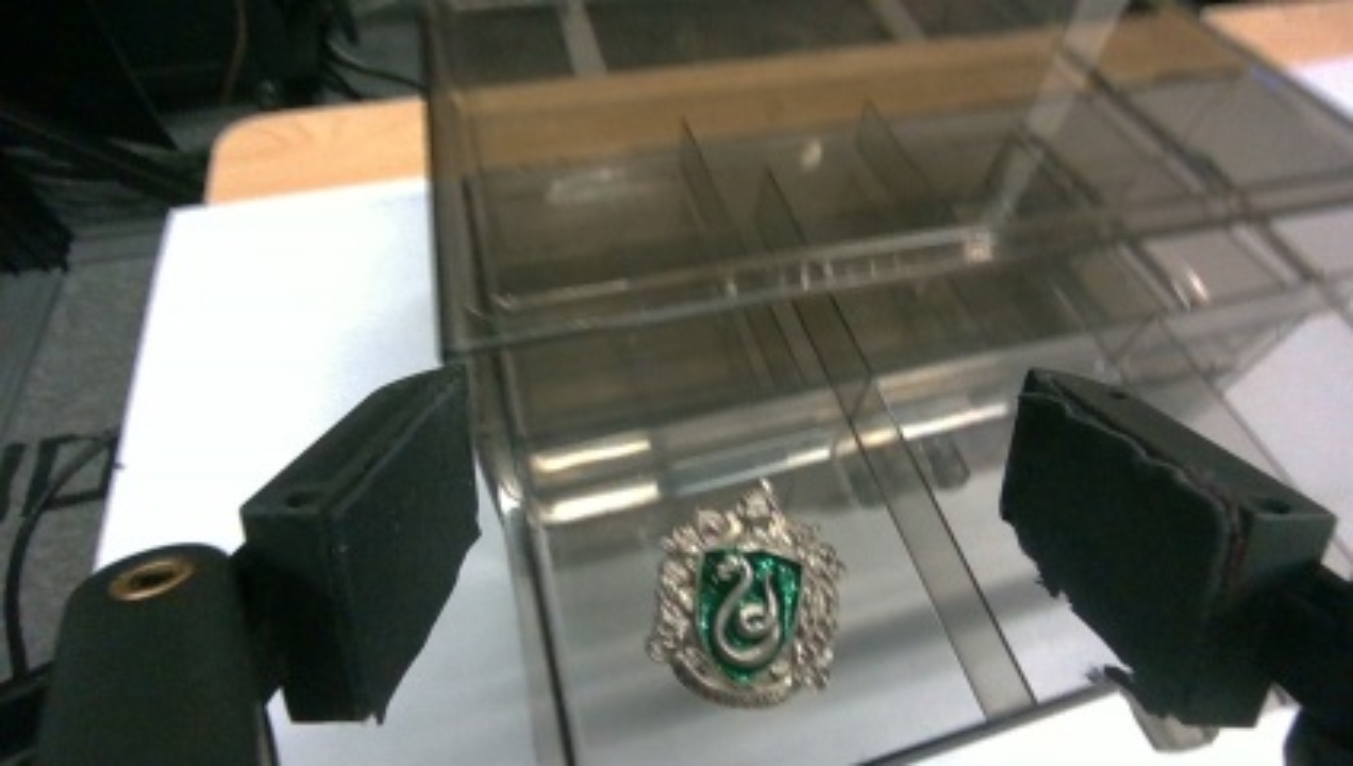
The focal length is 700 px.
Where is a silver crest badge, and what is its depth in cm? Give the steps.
Position in the image: (748, 572)
Edges: (732, 703), (766, 482)
Span in pixels = sqrt((766 - 732)**2 + (703 - 482)**2) = 224 px
Physical span ~ 3.7 cm
Distance = focal length * physical span / span in pixels = 700 * 3.7 / 224 = 11.6 cm
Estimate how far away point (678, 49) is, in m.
0.22
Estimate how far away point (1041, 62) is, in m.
0.26
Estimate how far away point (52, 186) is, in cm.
108.5
